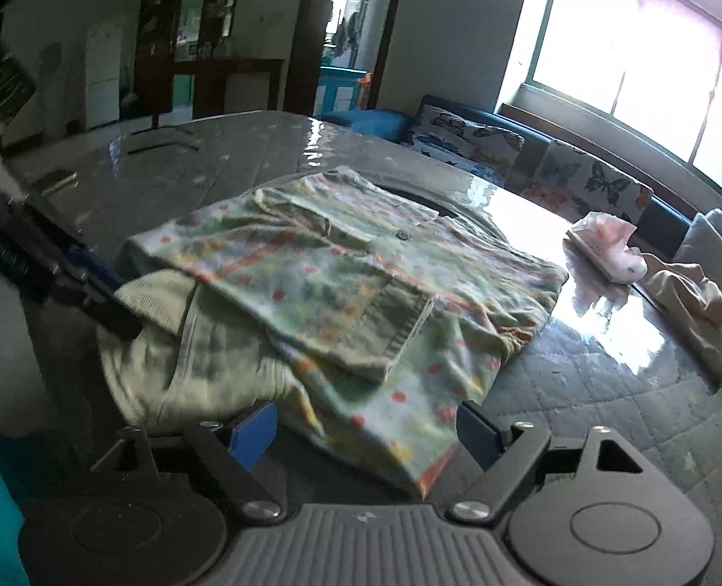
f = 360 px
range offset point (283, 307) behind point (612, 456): 163 millimetres
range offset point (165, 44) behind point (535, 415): 2927 millimetres
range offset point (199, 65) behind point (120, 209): 1950 millimetres
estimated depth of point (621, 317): 346 millimetres
